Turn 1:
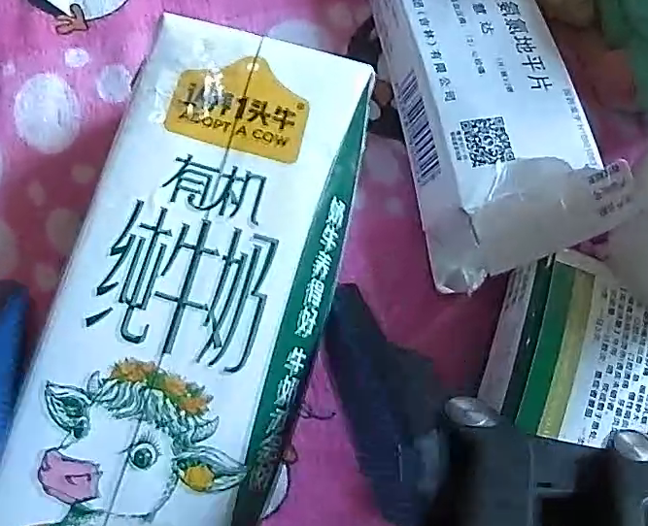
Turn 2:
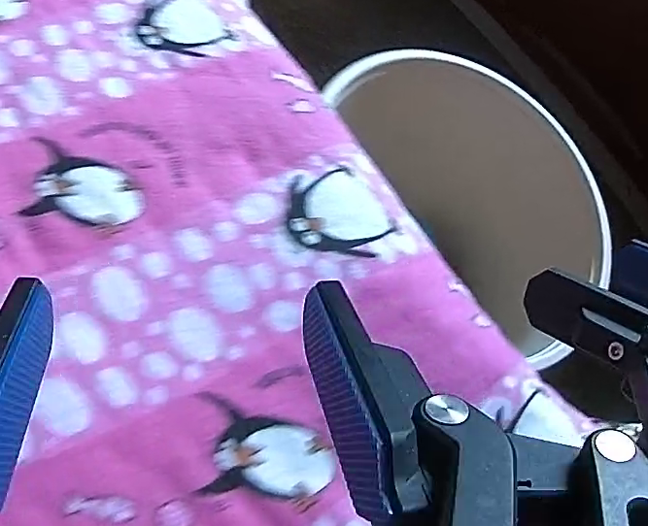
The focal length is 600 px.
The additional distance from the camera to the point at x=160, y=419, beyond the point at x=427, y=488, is 0.14 m.
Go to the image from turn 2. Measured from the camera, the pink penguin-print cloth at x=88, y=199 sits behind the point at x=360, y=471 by 0.16 m.
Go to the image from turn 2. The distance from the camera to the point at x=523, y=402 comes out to 0.26 m.
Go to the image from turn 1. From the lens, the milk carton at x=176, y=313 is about 0.10 m away.
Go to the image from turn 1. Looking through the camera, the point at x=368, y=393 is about 0.10 m away.
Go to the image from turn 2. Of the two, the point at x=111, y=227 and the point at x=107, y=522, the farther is the point at x=111, y=227.
